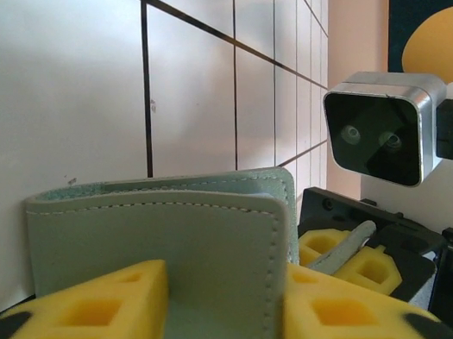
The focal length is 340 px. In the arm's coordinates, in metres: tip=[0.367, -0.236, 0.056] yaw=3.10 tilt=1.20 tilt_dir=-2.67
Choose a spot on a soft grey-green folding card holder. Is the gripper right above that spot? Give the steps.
Soft grey-green folding card holder: at (222, 228)
Going straight down, the gripper lands at: (86, 255)
Error right in the image ≈ -0.009 m, ignoring height (the point only appears right of the landing spot because of the viewpoint)
Error up in the image ≈ 0.016 m
Image right, in the arm's axes = (cos(yaw), sin(yaw)) = (cos(3.10), sin(3.10)) = (-0.999, 0.042)
Image up, in the arm's axes = (-sin(yaw), cos(yaw)) = (-0.042, -0.999)
Move = error right × image right + error up × image up = -0.009 × (-0.999, 0.042) + 0.016 × (-0.042, -0.999) = (0.008, -0.016) m
Goal = tip + move = (0.367, -0.236) + (0.008, -0.016) = (0.375, -0.252) m
Distance to move = √(0.008² + (-0.016)²) = 0.018 m
Lined up (within 0.02 m)? 0.018 < 0.02, so yes
